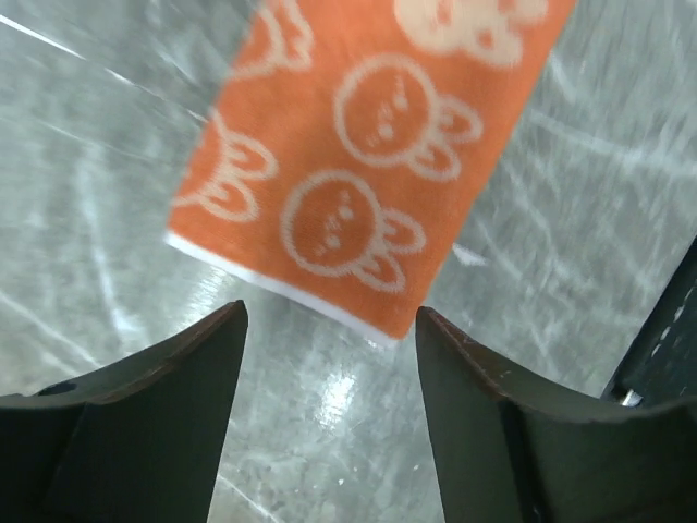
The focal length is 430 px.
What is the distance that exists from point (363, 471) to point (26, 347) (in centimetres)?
19.4

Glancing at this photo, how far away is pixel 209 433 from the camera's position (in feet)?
0.371

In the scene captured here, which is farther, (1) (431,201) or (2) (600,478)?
(1) (431,201)

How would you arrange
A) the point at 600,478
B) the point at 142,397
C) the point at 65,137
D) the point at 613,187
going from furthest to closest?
the point at 613,187 > the point at 65,137 > the point at 142,397 > the point at 600,478

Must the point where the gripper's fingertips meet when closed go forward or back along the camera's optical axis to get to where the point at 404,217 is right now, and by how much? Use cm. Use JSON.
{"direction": "forward", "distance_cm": 7.1}

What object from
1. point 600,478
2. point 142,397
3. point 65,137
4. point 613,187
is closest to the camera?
point 600,478

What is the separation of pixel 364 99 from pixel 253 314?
4.83 inches

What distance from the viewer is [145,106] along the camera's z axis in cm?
20.5

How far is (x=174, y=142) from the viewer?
209 mm

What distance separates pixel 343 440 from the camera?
0.242m

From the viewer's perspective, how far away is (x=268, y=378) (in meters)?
0.232

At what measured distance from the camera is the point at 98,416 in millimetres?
63

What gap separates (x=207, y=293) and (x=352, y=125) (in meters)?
0.113

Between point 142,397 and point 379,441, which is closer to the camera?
point 142,397

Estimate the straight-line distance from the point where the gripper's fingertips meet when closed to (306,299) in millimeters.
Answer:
78

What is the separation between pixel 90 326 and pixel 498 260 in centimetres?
21.9

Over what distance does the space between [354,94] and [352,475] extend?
8.20 inches

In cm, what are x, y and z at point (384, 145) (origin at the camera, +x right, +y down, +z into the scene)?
(1.9, -5.9, 21.3)

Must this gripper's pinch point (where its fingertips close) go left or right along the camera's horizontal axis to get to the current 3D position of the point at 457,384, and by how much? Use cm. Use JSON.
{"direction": "right", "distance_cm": 3.1}

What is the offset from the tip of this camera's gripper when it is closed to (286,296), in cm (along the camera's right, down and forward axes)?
(-2.6, 0.0, 7.6)

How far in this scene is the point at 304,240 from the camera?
0.713ft

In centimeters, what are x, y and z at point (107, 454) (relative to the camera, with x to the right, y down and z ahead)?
(-3.8, 3.0, 6.6)

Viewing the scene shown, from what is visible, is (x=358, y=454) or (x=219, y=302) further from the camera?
(x=358, y=454)

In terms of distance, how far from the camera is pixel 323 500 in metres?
0.247

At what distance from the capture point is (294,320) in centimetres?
22.8

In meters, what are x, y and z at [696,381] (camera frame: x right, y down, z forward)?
(0.208, 0.070, 0.251)

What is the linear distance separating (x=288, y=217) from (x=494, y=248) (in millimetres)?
112
